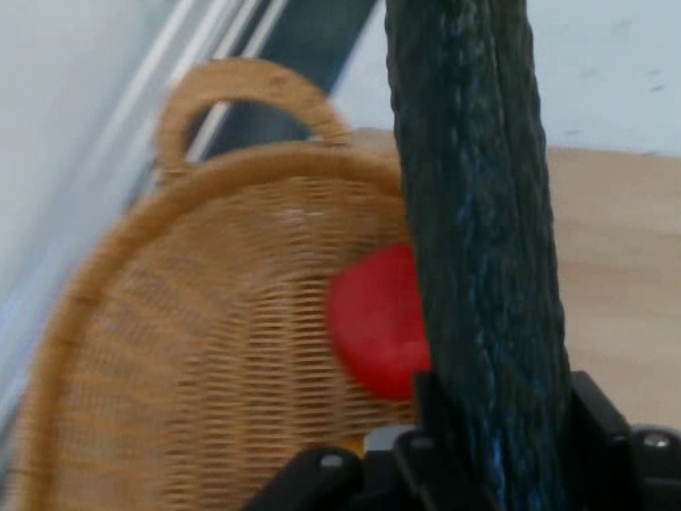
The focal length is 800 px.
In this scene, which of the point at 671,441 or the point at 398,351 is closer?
the point at 671,441

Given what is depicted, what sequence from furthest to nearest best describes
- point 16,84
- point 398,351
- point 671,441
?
point 16,84 > point 398,351 > point 671,441

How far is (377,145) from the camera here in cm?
51.9

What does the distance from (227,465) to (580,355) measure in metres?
0.201

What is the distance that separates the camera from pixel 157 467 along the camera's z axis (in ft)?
1.473

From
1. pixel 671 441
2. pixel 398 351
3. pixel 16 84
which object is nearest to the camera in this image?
pixel 671 441

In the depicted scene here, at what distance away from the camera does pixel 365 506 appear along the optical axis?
13.1cm

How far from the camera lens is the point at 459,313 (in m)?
0.150

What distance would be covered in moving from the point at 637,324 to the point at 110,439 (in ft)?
0.972

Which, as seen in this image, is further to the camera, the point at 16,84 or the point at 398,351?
the point at 16,84

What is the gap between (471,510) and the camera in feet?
0.366

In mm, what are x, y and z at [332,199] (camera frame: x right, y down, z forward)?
(-5, -33, 478)

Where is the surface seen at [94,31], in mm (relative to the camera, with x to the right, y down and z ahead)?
(-169, -154, 565)

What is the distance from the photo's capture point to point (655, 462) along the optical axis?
12.6 cm

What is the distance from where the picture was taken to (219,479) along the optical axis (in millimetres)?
440

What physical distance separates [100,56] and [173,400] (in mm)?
258

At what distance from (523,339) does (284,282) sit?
338 millimetres

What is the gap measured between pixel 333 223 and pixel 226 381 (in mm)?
112

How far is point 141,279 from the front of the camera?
0.486 m

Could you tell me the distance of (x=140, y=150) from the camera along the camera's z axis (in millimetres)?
587

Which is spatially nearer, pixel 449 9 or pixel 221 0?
pixel 449 9

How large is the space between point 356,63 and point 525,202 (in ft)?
1.399

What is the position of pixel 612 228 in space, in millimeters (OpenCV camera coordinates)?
(153, -15, 451)
